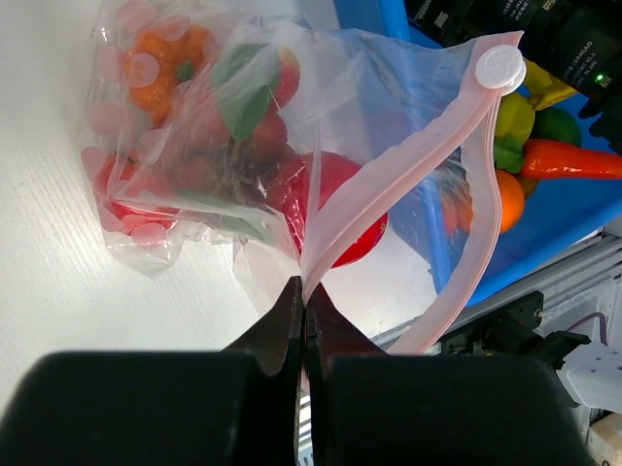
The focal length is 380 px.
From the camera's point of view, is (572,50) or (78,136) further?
(78,136)

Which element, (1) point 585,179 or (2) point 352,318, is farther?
(1) point 585,179

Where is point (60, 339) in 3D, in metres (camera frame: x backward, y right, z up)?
(-0.349, -0.234, -0.096)

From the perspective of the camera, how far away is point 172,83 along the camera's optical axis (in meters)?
0.274

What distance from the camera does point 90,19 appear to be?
0.923 feet

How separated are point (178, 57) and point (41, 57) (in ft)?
0.338

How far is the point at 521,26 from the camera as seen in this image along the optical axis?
0.835 ft

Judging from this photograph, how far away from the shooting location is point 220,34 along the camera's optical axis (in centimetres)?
29.1

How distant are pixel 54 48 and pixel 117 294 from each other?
21.0 centimetres

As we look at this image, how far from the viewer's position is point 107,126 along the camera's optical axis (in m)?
0.292

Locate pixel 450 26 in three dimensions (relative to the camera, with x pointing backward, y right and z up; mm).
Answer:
(-276, 102, 155)

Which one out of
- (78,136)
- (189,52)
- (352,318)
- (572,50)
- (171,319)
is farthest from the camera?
(171,319)

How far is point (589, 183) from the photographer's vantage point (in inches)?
16.69

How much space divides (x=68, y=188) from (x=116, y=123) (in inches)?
2.89

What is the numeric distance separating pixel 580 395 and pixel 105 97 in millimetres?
342

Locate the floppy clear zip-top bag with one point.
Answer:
[389,106]

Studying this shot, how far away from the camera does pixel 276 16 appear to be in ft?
1.077

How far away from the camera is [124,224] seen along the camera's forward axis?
1.000 feet
